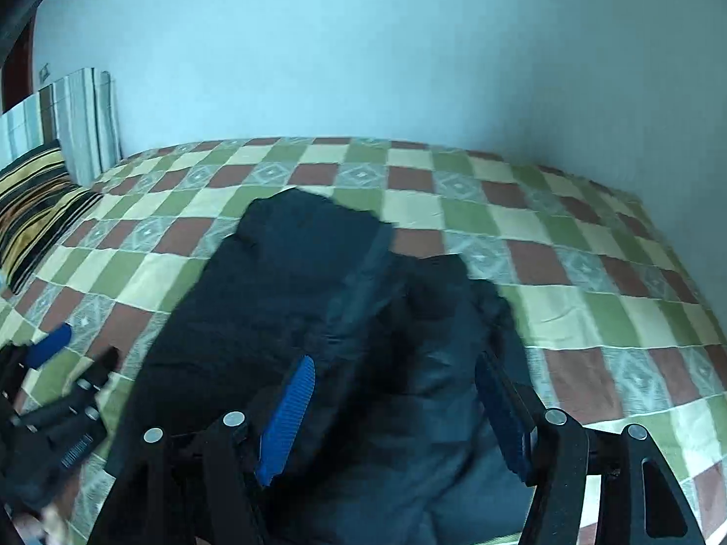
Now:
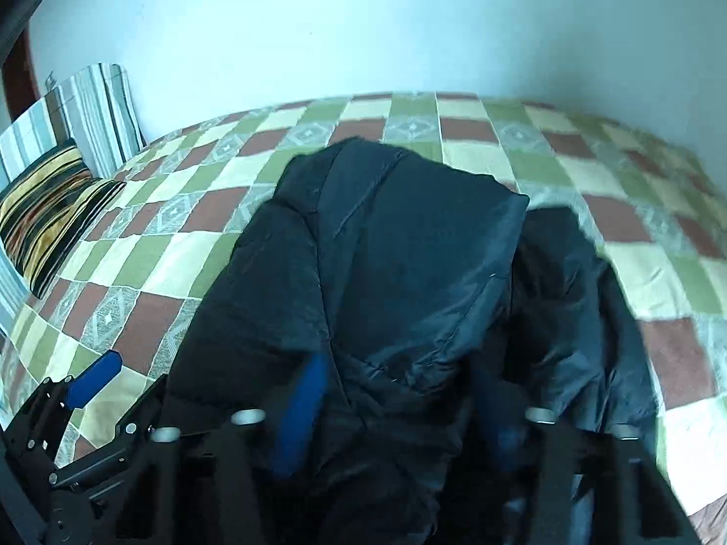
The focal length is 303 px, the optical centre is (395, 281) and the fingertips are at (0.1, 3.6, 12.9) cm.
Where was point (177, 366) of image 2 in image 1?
[147, 368]
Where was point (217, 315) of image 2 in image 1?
[183, 328]
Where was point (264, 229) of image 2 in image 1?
[227, 258]
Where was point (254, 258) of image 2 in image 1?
[215, 284]
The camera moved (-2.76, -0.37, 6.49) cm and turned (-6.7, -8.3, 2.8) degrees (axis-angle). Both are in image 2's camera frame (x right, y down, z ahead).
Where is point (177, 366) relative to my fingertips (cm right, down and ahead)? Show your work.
In image 1: (147, 368)
Lens distortion: too large to triangulate
Depth by eye ≈ 11.7 cm
Right of the camera ≈ -10.8 cm
Down from the camera ≈ 4.2 cm
From the fingertips = (right, down, depth) - fingertips = (-10.8, 4.2, 11.7) - (0.1, 3.6, 12.9) = (-10.9, 0.6, -1.2) cm
Between the fingers? no
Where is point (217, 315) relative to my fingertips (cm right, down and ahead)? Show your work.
In image 1: (183, 328)
Lens distortion: too large to triangulate
Depth by eye ≈ 12.8 cm
Right of the camera ≈ -8.6 cm
Down from the camera ≈ 1.7 cm
From the fingertips = (right, down, depth) - fingertips = (-8.6, 1.7, 12.8) - (0.1, 3.6, 12.9) = (-8.7, -1.9, -0.1) cm
Between the fingers? no
